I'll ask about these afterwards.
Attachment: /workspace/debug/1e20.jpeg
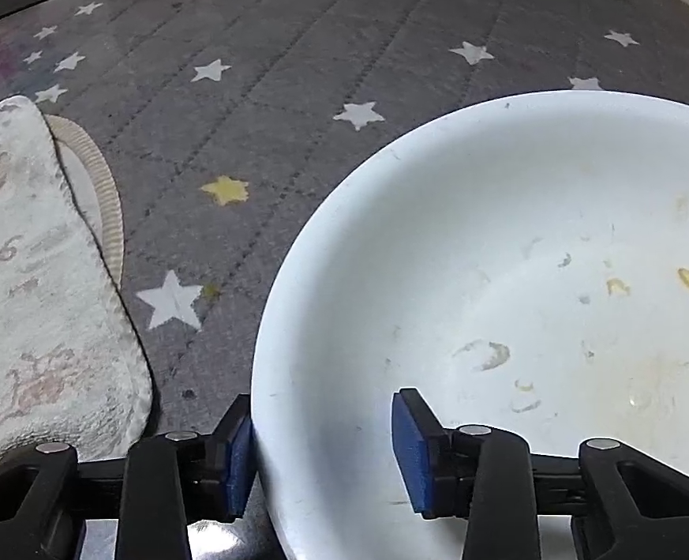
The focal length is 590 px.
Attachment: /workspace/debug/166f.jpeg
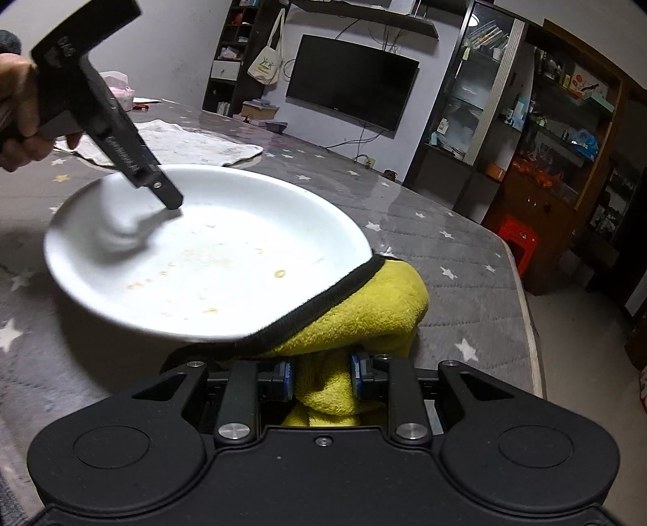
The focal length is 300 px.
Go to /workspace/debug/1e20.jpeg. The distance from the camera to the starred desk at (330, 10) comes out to 14 in.
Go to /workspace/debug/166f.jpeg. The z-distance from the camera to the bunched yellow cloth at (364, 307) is 5 in.
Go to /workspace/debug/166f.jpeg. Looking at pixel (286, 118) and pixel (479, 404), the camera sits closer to pixel (479, 404).
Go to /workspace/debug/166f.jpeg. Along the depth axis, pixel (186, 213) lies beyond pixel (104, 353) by 5 in.
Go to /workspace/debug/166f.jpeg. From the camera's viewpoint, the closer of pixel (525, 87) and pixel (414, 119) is pixel (525, 87).
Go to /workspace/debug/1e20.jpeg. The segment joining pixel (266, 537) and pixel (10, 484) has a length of 4 in.
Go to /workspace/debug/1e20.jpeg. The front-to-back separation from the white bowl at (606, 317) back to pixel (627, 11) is 6 in.
